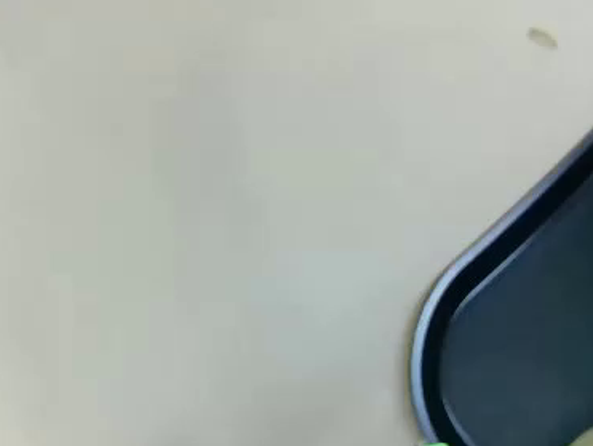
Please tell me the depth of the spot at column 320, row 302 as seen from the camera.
~24.5 centimetres
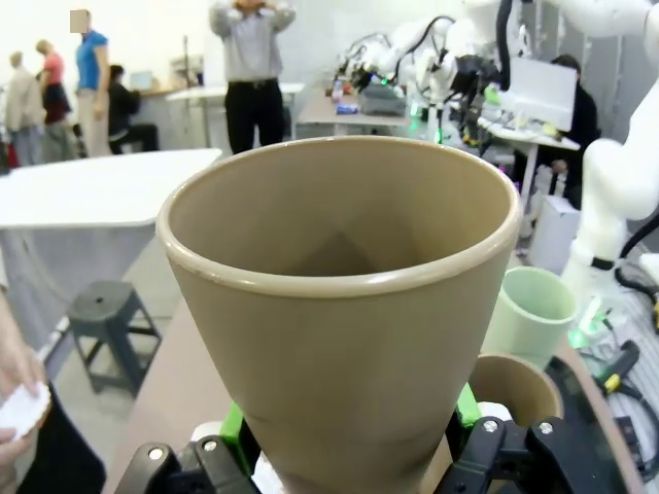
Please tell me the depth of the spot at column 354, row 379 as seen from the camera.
~6.3 centimetres
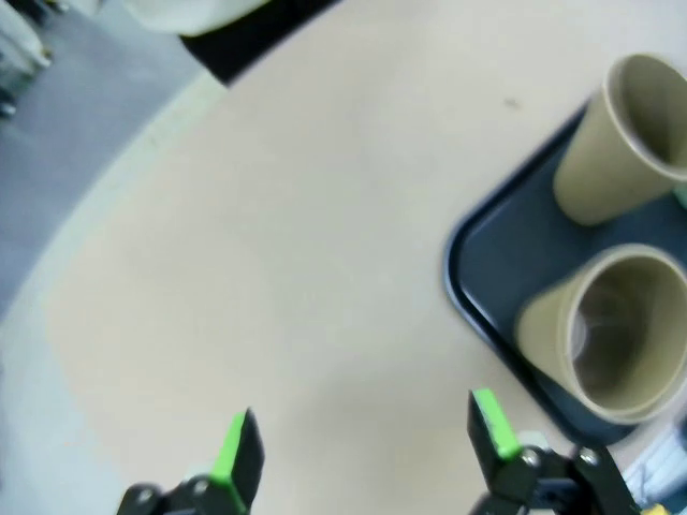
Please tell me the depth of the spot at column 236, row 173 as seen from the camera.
~38.8 centimetres
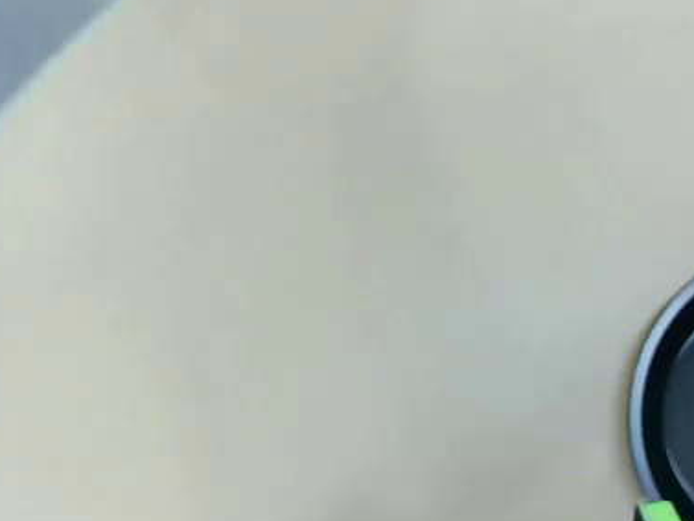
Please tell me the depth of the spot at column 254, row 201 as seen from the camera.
~28.1 centimetres
